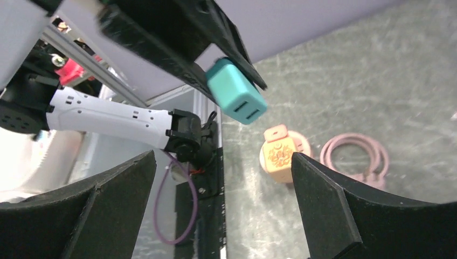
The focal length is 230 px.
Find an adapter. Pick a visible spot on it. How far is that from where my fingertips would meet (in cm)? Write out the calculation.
Where the fingertips would meet: pixel (223, 157), depth: about 14.9 cm
Adapter: pixel (235, 97), depth: about 17.1 cm
Ahead = object depth - fingertip depth = 17.1 - 14.9 = 2.2 cm
Right of the fingertips: about 0.8 cm
Down from the fingertips: about -4.1 cm
Straight-line distance = sqrt(ahead^2 + right^2 + down^2) = sqrt(2.2^2 + 0.8^2 + (-4.1)^2) = 4.7 cm
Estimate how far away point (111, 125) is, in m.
0.411
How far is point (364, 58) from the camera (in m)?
0.522
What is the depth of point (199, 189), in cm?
52.7
